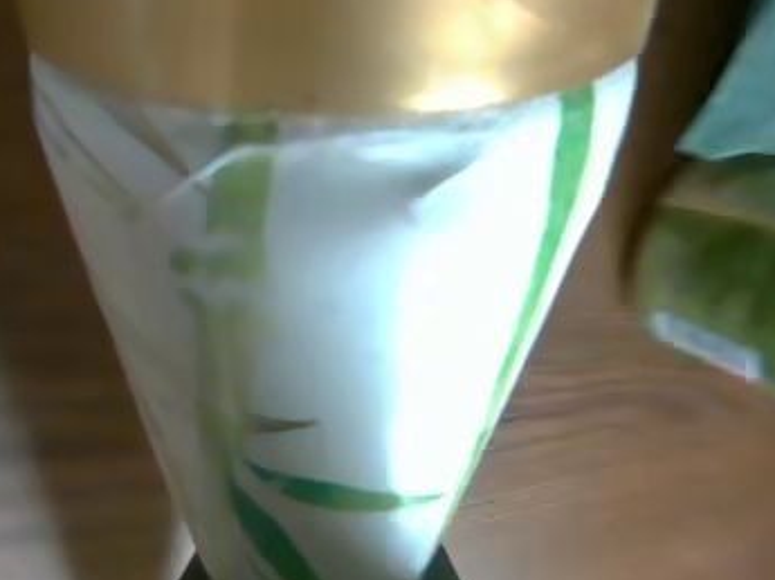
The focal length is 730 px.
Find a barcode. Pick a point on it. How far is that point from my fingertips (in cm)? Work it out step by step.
Where the fingertips would meet: at (306, 544), depth ≈ 9.5 cm
Barcode: at (686, 336), depth ≈ 21.7 cm
Forward = object depth − fingertip depth = 21.7 − 9.5 = 12.2 cm
Right of the fingertips ≈ 11.3 cm
Down from the fingertips ≈ -1.7 cm
Straight-line distance = √(forward² + right² + down²) = √(12.2² + 11.3² + (-1.7)²) = 16.7 cm
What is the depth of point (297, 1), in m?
0.104
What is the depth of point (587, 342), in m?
0.238
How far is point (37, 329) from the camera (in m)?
0.129
